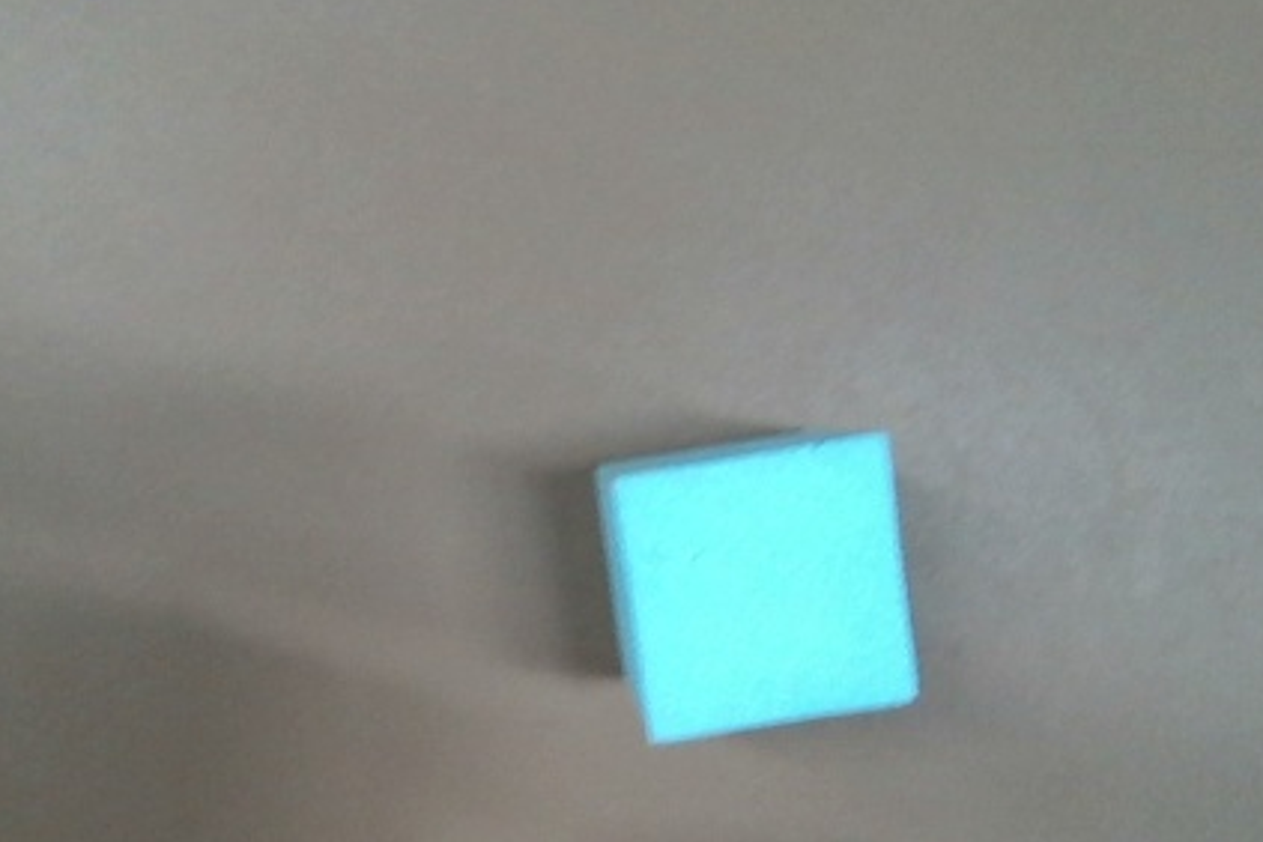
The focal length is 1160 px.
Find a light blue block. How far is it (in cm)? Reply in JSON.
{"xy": [759, 583], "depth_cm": 24.8}
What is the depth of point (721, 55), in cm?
29.2
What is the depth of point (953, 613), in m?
0.31
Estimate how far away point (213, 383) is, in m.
0.31
